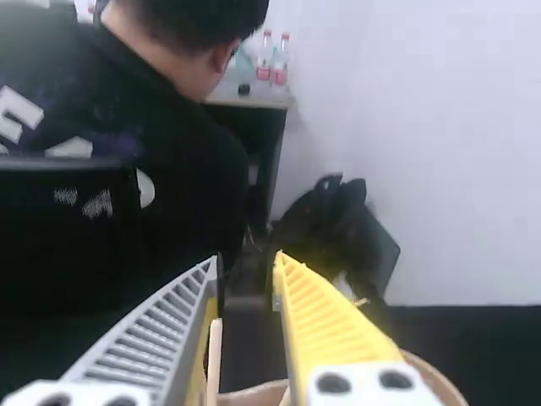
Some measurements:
please estimate depth for the point at (389, 42)
A: 46.4in
B: 72.6in
A: 46.4in

please estimate depth for the point at (434, 211)
A: 18.1in
B: 8.4in
C: 39.0in
C: 39.0in

please estimate depth for the point at (17, 202)
A: 14.6in
B: 3.8in
C: 28.7in
D: 7.4in
A: 14.6in

please estimate depth for the point at (348, 348)
A: 3.4in
B: 1.6in
A: 3.4in

please estimate depth for the point at (398, 39)
A: 115.8in
B: 27.8in
C: 71.9in
D: 44.7in
D: 44.7in

please estimate depth for the point at (441, 332)
A: 37.5in
B: 18.2in
B: 18.2in

How far is the point at (389, 42) away from the point at (398, 39)?
A: 1.0in
B: 1.8in
B: 1.8in

